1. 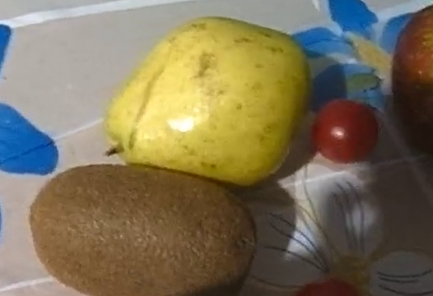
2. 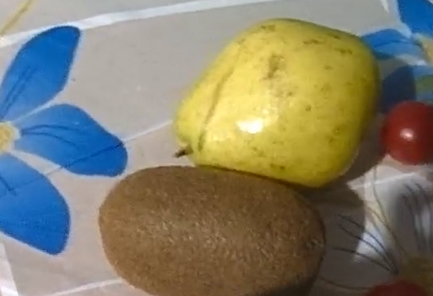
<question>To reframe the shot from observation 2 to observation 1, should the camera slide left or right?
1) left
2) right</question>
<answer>2</answer>
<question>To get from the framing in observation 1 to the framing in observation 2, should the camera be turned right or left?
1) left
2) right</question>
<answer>1</answer>
